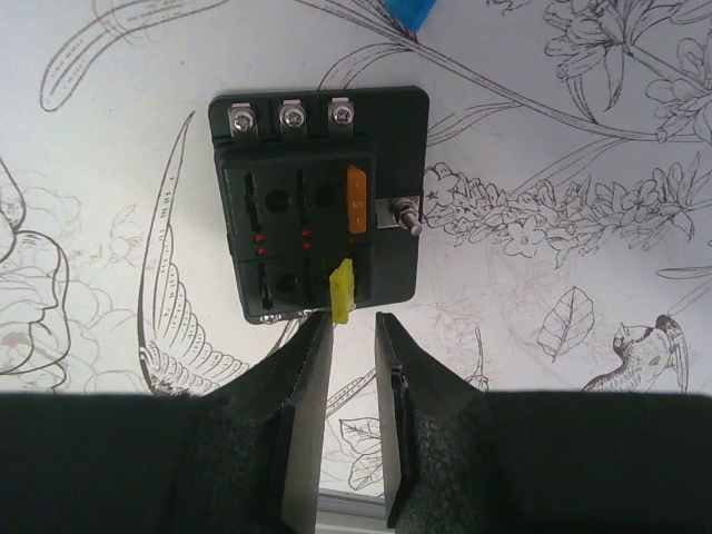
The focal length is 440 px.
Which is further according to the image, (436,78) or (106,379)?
(106,379)

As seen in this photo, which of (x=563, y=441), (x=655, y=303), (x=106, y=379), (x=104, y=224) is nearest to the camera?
(x=563, y=441)

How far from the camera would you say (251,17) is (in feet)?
0.406

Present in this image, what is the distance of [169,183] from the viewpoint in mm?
142

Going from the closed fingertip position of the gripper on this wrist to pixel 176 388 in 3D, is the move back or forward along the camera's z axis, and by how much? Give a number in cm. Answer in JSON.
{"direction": "forward", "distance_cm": 3.8}

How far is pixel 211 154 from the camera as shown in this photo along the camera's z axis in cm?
14.1

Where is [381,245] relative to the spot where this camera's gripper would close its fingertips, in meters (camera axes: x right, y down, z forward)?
(0.014, -0.027, 0.015)

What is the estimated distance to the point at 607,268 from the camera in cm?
21.3

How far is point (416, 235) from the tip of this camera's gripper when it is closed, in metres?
0.039

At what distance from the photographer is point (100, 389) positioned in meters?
0.178

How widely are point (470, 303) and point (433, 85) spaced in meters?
0.099

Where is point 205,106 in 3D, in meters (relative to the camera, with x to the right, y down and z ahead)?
(-0.047, -0.050, 0.133)

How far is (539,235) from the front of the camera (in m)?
0.191

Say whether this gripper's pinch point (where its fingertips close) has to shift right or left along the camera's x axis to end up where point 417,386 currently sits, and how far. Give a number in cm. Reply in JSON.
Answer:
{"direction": "right", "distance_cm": 1.7}

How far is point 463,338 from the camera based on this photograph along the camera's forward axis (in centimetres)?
21.4

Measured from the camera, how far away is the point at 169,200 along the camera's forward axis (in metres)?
0.145

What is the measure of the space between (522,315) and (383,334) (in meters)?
0.118

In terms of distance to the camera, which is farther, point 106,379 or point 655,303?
point 655,303

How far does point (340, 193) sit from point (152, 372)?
113mm

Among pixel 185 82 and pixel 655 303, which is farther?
pixel 655 303

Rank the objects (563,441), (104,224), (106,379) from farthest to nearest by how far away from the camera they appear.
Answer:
1. (106,379)
2. (104,224)
3. (563,441)

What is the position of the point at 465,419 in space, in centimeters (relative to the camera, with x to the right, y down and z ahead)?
(1.0, 1.4, 4.1)

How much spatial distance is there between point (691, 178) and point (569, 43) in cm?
9.7

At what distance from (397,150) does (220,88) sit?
5.9cm

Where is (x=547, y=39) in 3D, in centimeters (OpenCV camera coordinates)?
(6.4, -7.8, 14.7)

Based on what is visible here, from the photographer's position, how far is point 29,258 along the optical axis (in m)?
0.144

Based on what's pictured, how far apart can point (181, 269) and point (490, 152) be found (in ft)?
0.402
